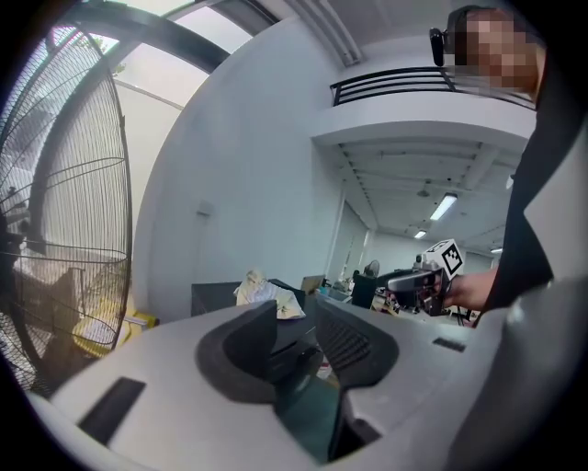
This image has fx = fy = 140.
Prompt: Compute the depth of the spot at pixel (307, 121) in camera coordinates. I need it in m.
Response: about 1.367 m

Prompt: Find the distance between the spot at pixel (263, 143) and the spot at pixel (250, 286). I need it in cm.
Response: about 108.7 cm

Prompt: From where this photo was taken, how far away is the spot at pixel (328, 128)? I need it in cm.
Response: about 133.5 cm

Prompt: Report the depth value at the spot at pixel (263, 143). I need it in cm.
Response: about 102.7 cm

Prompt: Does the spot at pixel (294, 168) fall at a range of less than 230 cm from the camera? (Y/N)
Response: Y

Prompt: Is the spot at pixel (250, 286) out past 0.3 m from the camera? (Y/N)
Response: Y

